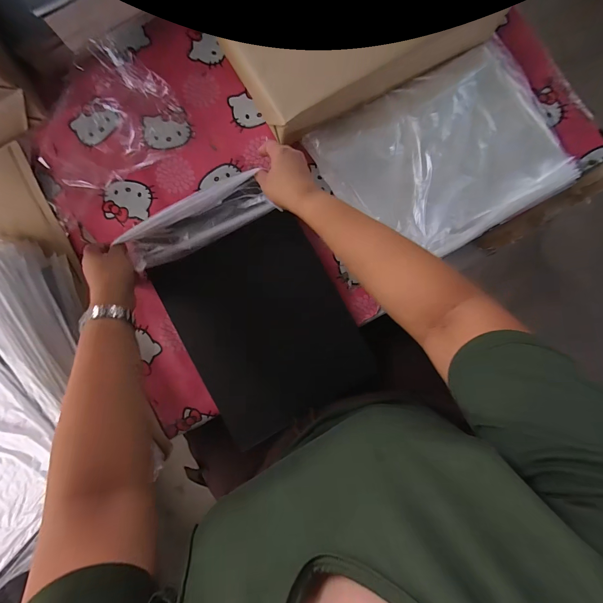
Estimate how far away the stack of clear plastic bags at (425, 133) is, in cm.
46.4
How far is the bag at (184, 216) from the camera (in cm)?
44.9
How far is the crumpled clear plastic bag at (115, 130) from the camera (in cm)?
48.6
